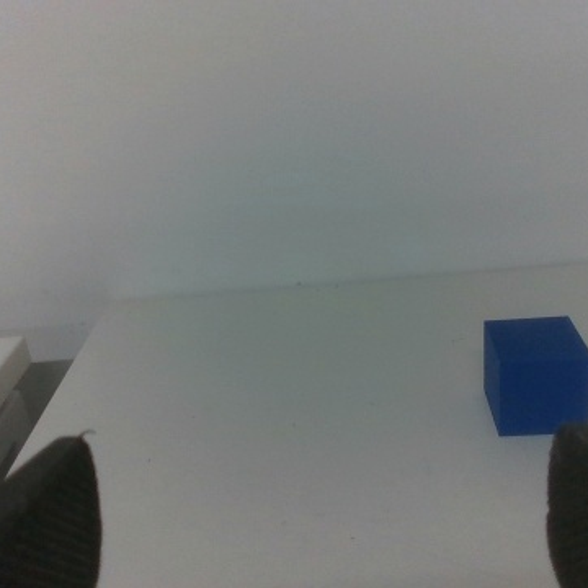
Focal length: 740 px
**Sideways, where's the blue cube compared to the fingertips? Tell me briefly.**
For the blue cube: 12.5 centimeters to the right.

**Along the approach vector, what's the offset from the TCP to the blue cube? Tell me briefly.**
Roughly 25.7 centimeters.

